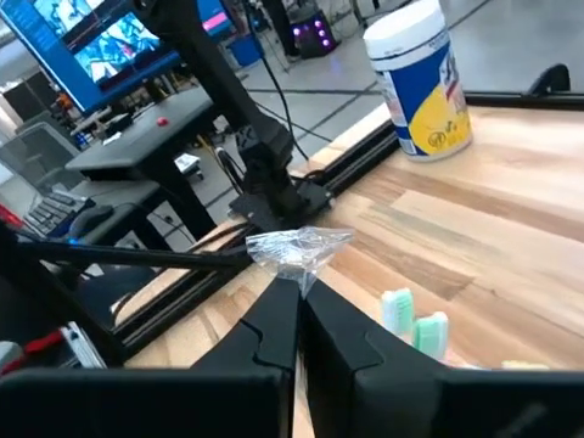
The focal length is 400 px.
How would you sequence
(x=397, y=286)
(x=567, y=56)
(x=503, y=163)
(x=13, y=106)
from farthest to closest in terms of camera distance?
(x=13, y=106), (x=567, y=56), (x=503, y=163), (x=397, y=286)

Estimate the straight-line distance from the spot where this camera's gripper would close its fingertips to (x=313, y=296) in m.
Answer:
0.021

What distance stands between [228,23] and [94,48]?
0.455m

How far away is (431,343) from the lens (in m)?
0.212

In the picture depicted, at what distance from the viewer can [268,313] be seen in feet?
0.256

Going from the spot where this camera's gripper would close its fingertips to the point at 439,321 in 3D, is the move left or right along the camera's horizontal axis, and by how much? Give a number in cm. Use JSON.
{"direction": "right", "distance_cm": 7.5}

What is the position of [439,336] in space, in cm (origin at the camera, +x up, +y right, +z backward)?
(-6.1, 7.7, -21.2)

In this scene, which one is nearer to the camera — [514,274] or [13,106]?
[514,274]

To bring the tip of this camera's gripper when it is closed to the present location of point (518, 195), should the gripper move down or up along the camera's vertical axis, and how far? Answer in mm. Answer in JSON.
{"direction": "up", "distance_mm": 48}

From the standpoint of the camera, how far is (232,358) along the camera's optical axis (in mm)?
61

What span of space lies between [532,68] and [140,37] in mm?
2469

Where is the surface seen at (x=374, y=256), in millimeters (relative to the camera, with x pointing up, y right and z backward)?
(-49, 107, -534)

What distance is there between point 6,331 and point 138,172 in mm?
746

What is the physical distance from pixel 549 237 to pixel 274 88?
470.5cm

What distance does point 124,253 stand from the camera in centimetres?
53.1

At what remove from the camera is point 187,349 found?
1.789ft

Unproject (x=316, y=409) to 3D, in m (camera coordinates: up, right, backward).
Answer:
(-0.040, 0.005, -0.082)

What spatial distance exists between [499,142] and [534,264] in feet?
0.829

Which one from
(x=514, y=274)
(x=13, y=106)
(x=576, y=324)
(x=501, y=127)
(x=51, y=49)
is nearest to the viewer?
(x=576, y=324)

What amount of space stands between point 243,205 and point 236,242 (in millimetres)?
107

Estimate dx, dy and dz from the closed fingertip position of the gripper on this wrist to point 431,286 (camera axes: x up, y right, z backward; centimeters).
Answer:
(-5.7, 15.4, -34.6)

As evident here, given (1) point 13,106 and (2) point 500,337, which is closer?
(2) point 500,337

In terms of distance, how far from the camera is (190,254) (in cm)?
58.9

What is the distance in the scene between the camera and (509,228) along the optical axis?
47.4 cm

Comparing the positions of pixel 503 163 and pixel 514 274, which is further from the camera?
pixel 503 163

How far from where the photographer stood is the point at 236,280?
2.056ft

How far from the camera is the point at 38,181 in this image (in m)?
2.456
